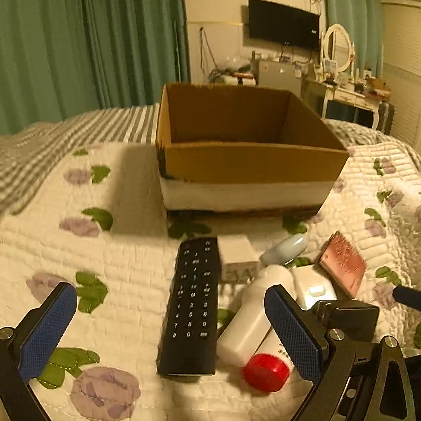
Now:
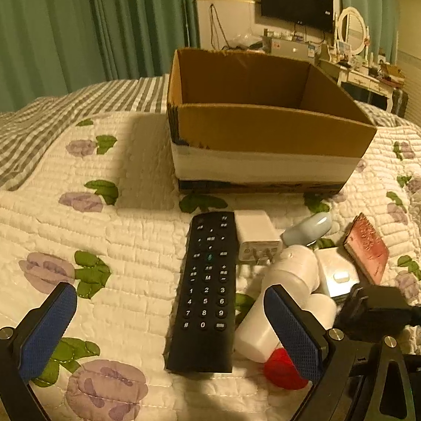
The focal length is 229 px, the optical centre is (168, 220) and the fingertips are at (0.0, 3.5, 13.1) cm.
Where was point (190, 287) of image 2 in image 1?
[178, 303]
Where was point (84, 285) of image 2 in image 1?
[85, 302]
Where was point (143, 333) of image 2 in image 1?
[137, 343]
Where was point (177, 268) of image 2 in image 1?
[166, 287]
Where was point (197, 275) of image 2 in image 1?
[184, 293]
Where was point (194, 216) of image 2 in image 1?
[181, 242]
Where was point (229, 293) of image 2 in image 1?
[212, 307]
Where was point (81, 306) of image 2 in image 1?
[82, 320]
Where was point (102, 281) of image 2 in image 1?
[101, 298]
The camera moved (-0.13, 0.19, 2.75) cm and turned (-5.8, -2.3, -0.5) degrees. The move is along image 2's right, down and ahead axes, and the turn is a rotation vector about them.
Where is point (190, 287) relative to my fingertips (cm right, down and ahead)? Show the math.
Match in image 1: (178, 303)
Lens distortion: small
Corrected for the turn = (178, 303) rotated by (5.8, 2.3, 0.5) degrees = (186, 278)
Parallax in y = 278 - 287 = -9 px, too small to triangulate
Depth ~ 16.8 cm
Right of the camera ~ 1.7 cm
Down from the camera ~ 5.1 cm
From the fingertips = (right, down, depth) - fingertips = (1.7, 5.1, 16.8) - (0.0, 3.5, 13.1) = (1.7, 1.6, 3.7) cm
If I closed now, would that point be between the fingertips? no
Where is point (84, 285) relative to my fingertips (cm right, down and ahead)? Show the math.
Match in image 1: (85, 302)
Lens distortion: too large to triangulate
Depth ~ 15.9 cm
Right of the camera ~ -6.3 cm
Down from the camera ~ 4.9 cm
From the fingertips = (right, down, depth) - fingertips = (-6.3, 4.9, 15.9) - (0.0, 3.5, 13.1) = (-6.3, 1.4, 2.8) cm
If I closed now, would that point be between the fingertips? no
